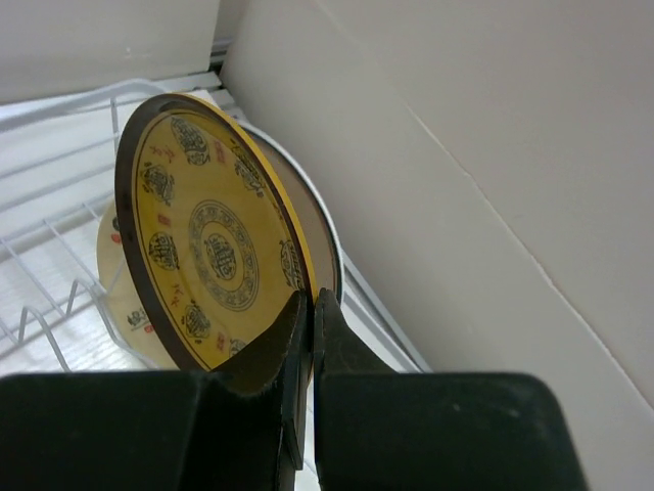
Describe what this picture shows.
A black gripper is holding a yellow patterned plate with a dark rim at a white wire rack, with more plates behind it and pale walls around.
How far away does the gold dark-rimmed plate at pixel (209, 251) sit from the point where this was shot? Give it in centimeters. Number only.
19.8
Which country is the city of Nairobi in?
Nairobi is in Kenya.
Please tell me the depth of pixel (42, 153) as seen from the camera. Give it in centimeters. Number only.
35.5
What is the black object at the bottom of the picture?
It is a gripper with two black fingers.
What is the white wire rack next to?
It is next to a pale wall.
